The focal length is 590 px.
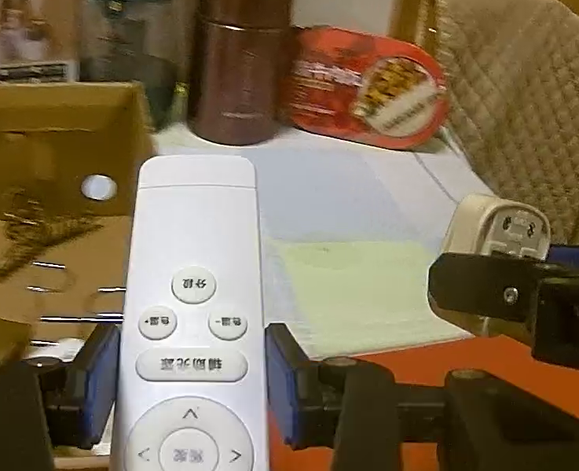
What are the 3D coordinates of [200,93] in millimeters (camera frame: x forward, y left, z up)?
(639, 98, 159)

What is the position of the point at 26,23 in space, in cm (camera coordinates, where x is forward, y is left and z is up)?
(51.0, 25.6, 21.0)

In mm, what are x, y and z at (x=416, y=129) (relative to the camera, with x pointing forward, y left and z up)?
(699, -157, 126)

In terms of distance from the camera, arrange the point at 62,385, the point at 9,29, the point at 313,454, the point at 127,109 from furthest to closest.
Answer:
the point at 9,29
the point at 127,109
the point at 313,454
the point at 62,385

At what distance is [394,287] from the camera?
499 mm

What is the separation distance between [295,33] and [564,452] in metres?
0.67

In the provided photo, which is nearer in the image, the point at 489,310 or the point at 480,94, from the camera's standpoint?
the point at 489,310

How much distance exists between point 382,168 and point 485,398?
0.60m

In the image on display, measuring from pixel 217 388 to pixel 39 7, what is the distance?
1.653 feet

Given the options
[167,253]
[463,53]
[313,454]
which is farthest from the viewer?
[463,53]

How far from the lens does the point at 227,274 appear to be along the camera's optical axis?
0.535ft

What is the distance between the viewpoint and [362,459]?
0.07m

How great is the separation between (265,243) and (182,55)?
266 mm

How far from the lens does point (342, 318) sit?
45.5 cm

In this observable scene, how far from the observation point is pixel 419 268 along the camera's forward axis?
1.734ft

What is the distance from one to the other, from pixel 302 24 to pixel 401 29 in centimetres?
33.9

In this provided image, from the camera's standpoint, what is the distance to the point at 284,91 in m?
0.70

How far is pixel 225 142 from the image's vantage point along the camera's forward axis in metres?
0.66

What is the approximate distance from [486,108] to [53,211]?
0.63 m

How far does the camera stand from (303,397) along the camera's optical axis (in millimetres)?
106

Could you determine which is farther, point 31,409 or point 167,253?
point 167,253

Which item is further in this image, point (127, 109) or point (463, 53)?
point (463, 53)

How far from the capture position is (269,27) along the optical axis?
1.976 ft
